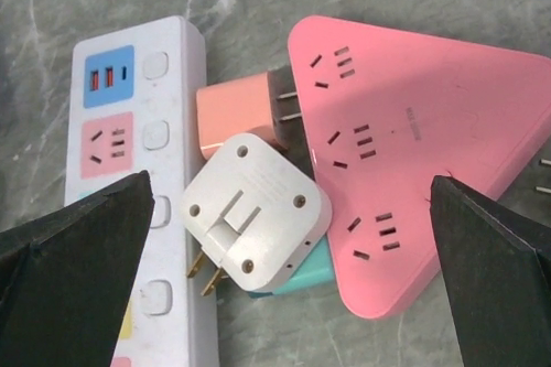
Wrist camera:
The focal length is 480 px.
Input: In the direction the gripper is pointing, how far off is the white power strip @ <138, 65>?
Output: 12.1 cm
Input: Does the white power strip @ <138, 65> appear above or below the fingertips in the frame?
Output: above
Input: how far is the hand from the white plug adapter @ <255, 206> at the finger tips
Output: 7.1 cm
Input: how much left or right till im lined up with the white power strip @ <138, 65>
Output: left 9.4 cm
